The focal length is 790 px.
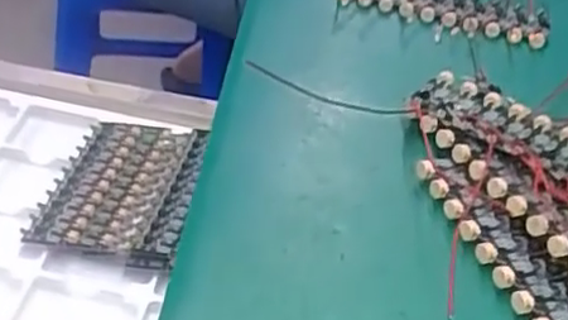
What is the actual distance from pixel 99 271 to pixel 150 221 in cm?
5.8

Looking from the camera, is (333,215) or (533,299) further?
(333,215)

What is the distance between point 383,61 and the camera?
0.547 m

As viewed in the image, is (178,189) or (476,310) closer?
(476,310)

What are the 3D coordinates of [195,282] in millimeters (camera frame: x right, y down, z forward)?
(-43, 59, 377)

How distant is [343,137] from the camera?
1.497 feet

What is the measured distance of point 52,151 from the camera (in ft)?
2.318

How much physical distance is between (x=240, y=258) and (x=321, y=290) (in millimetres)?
42

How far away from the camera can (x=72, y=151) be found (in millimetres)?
700

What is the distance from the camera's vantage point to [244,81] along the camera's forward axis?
451mm

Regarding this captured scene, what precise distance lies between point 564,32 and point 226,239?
0.314 m

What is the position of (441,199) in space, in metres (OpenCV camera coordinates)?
(0.082, 0.020, 0.413)

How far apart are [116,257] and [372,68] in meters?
0.245

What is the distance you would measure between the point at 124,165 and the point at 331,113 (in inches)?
11.33

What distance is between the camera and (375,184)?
1.413ft

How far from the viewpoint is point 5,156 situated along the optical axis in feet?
2.281

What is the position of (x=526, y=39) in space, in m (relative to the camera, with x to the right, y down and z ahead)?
(0.169, -0.084, 0.552)

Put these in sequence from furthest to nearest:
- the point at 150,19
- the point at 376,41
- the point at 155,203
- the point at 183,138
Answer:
the point at 150,19 → the point at 183,138 → the point at 155,203 → the point at 376,41

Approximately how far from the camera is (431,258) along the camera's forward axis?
1.285 ft

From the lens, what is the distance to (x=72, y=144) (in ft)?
2.312

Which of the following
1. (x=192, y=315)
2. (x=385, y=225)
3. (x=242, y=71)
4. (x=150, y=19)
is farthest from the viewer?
(x=150, y=19)

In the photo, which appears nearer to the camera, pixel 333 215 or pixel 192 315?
pixel 192 315

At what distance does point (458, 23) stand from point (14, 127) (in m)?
0.422
